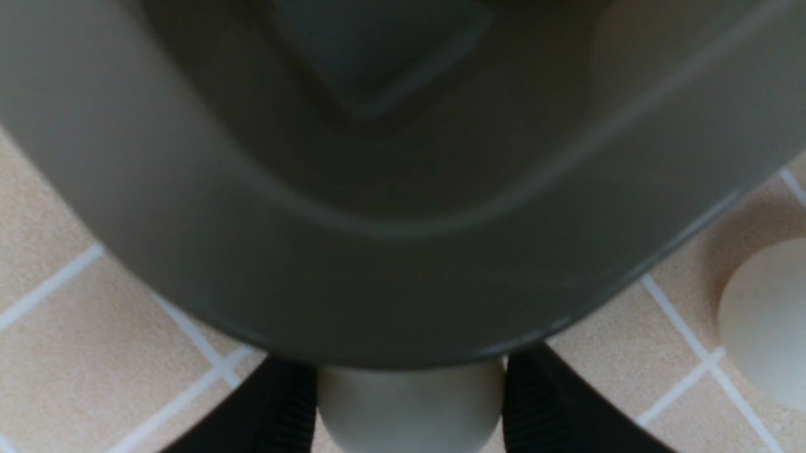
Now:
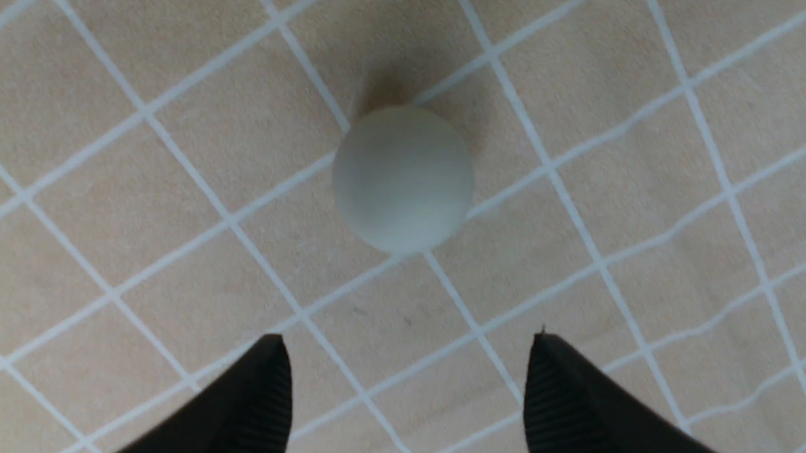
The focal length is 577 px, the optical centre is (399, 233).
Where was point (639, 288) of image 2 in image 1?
out of view
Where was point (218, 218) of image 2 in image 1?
[699, 358]
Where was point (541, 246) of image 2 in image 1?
out of view
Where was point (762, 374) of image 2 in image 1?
out of view
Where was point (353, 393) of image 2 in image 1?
out of view
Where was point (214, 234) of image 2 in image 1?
[695, 380]
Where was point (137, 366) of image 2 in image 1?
out of view
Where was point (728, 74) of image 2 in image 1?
out of view
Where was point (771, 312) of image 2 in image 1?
out of view
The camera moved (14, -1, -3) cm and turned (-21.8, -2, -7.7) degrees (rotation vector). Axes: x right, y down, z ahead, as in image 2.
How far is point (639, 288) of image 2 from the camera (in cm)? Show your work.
Same point in image 1: out of view, so can't triangulate
Estimated depth ≈ 20.1 cm
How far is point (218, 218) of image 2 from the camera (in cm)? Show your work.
Same point in image 1: (699, 358)
Lens distortion: small
Corrected for the turn = (699, 358) rotated by (21.8, 2, 7.7) degrees = (713, 177)
Disparity in x = 713 − 218 = 495 px
Pixels from centre = 713 − 399 = 314 px
Depth = (focal length × move right − pixels from centre × move ahead) ÷ disparity = (577 × 14 − 314 × (-3)) ÷ 495 = (8078 − (-942)) ÷ 495 = 9020 ÷ 495 = 18.2 cm
